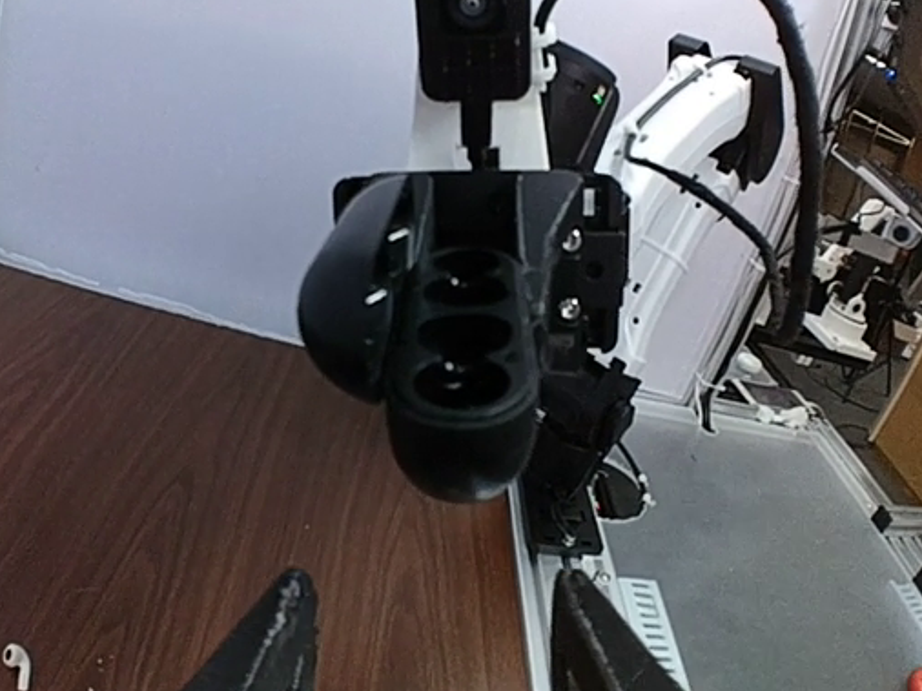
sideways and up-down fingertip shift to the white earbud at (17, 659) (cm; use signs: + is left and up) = [+25, -23]
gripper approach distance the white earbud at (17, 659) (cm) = 8
